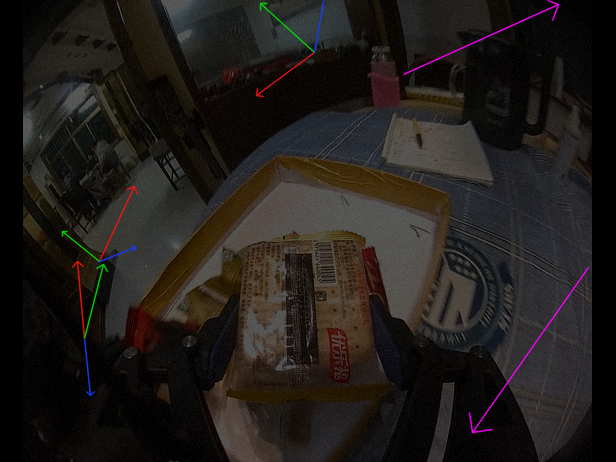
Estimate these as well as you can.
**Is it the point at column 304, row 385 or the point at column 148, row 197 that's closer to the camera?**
The point at column 304, row 385

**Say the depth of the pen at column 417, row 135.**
About 12.2 inches

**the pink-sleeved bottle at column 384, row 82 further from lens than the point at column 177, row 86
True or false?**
False

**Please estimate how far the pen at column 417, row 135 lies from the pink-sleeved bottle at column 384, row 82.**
About 10.1 inches

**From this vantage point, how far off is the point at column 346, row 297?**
About 4.1 inches

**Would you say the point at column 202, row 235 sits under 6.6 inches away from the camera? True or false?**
False

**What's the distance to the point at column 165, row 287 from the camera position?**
About 7.9 inches

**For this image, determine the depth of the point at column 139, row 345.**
About 4.3 inches

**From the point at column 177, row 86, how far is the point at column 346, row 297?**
About 51.0 inches

